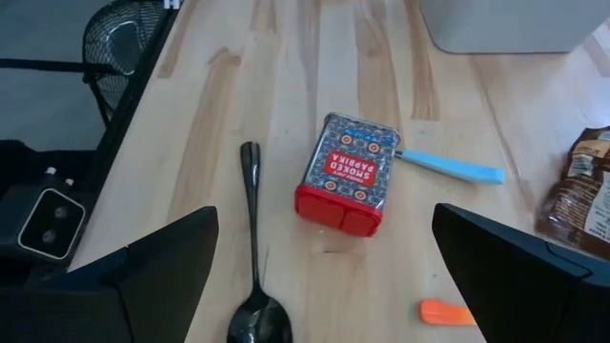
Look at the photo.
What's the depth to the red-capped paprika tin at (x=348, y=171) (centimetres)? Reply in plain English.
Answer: In camera coordinates, the red-capped paprika tin at (x=348, y=171) has a depth of 23.4 centimetres.
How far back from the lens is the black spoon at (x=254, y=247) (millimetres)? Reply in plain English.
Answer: From where the picture was taken, the black spoon at (x=254, y=247) is about 246 millimetres away.
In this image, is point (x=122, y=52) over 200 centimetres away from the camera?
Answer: no
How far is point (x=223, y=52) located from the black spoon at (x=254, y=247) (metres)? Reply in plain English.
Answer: The distance from point (x=223, y=52) to the black spoon at (x=254, y=247) is 0.238 metres.
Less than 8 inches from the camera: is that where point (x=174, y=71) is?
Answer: no
